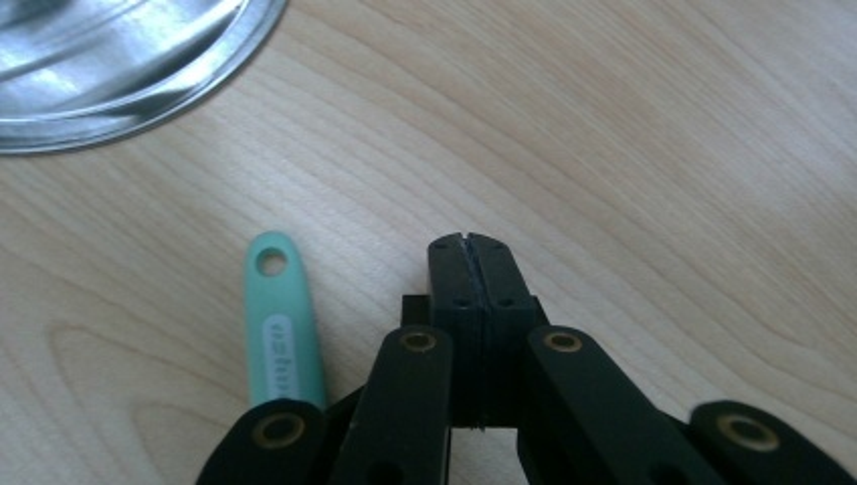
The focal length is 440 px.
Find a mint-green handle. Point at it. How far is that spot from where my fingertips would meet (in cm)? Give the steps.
Where the fingertips would meet: pixel (462, 267), depth: about 11.2 cm
Mint-green handle: pixel (283, 358), depth: about 10.7 cm
Forward = object depth - fingertip depth = 10.7 - 11.2 = -0.5 cm
Right of the fingertips: about -4.4 cm
Down from the fingertips: about 2.2 cm
Total distance = sqrt(forward^2 + right^2 + down^2) = sqrt((-0.5)^2 + (-4.4)^2 + 2.2^2) = 4.9 cm
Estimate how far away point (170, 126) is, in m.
0.125
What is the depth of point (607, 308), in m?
0.130
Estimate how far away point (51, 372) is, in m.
0.106
